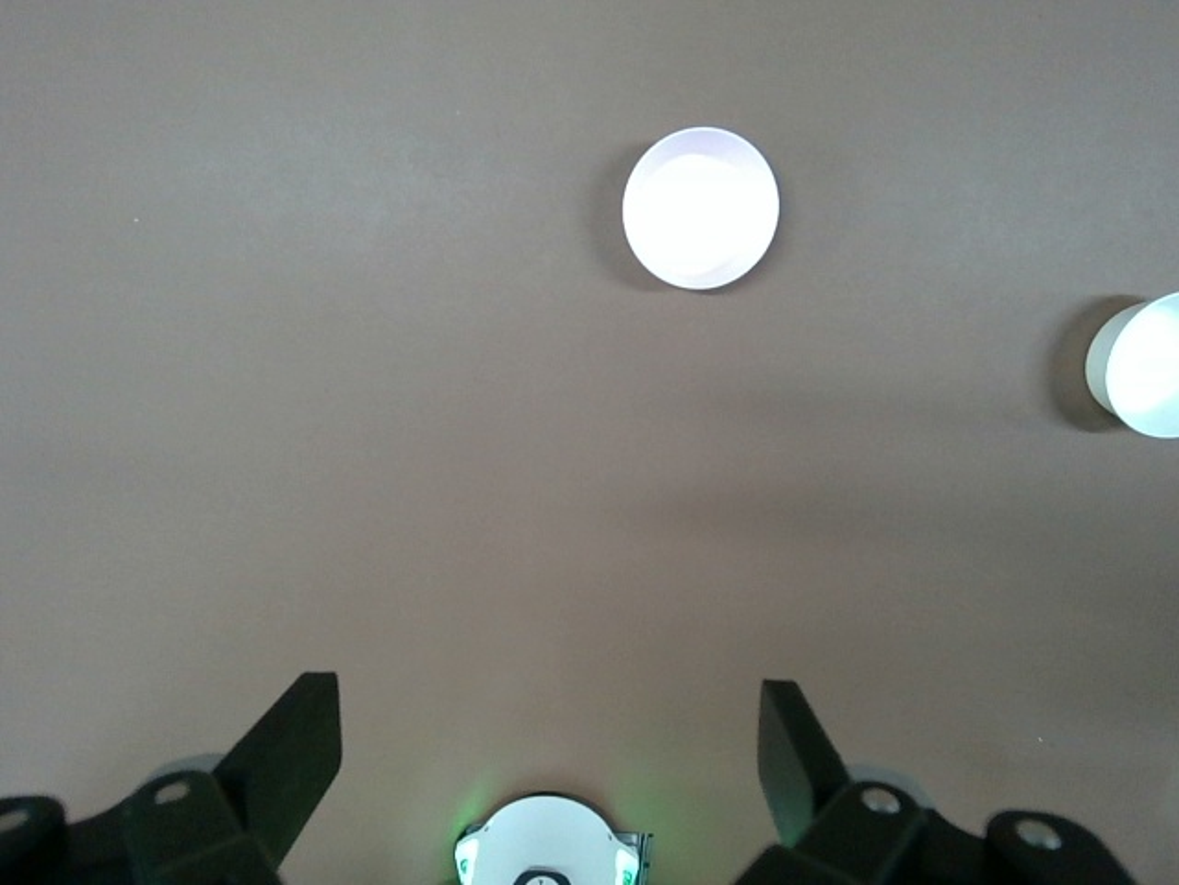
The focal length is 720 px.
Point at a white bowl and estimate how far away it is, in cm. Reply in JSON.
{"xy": [1143, 365], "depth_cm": 59.2}
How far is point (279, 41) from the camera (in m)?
0.563
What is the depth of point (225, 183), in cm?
58.9
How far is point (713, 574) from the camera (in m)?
0.669
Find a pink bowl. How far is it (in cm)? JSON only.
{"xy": [702, 209], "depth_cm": 59.1}
